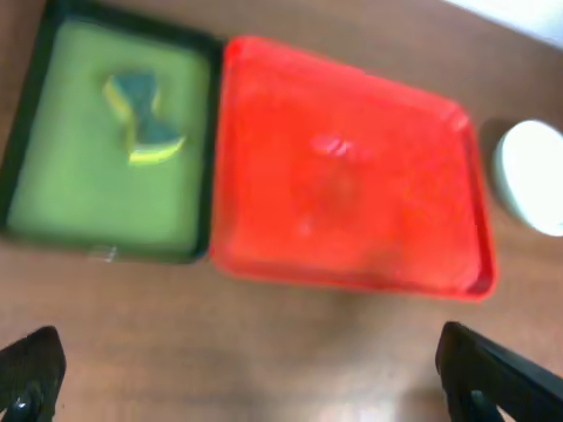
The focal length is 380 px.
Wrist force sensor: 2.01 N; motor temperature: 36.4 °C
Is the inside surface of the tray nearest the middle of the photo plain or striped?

Plain

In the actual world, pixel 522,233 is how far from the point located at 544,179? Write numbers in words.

five inches

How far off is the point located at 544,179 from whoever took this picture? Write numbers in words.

twenty-six inches

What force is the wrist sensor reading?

The wrist force sensor reads 2.01 N.

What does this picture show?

A blurry view from above of a green tray holding a small teal and yellow item, an empty red tray, and a round white object on a brown surface, with dark gripper tips at the bottom corners.

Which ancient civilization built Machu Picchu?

The Inca

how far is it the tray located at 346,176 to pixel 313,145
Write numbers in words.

two inches

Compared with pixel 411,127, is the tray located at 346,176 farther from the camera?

no

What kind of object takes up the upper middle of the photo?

Tray

